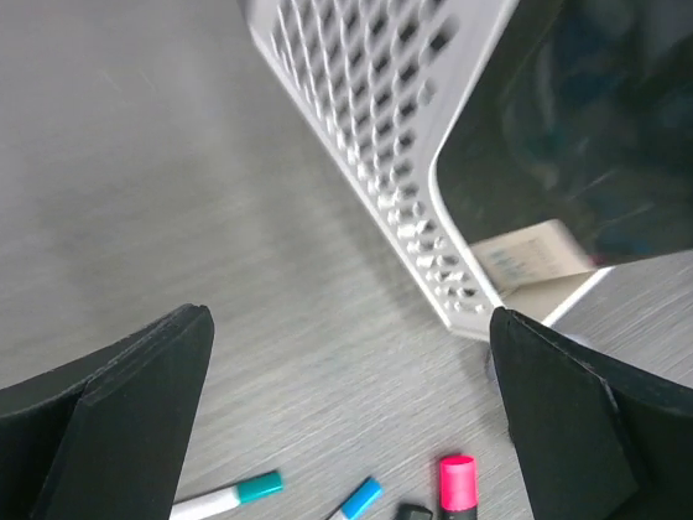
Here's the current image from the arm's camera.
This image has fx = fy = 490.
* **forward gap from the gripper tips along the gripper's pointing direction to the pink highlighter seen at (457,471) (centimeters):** 2
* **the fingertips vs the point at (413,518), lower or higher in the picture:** higher
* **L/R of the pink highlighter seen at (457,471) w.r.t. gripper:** right
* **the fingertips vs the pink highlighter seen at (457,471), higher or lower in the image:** higher
